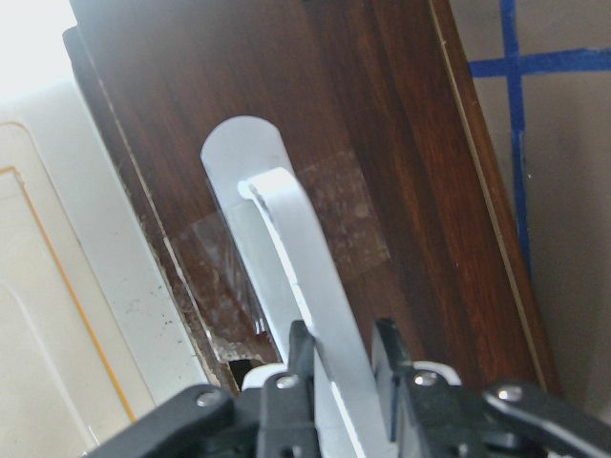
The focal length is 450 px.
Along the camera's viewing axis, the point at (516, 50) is 0.23 metres out.
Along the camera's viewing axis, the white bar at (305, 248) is 0.14 metres out.
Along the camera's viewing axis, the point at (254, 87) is 0.22 metres out.
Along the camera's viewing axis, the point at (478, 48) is 0.25 metres out.
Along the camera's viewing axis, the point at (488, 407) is 0.10 metres out.
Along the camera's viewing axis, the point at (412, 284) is 0.26 metres out.
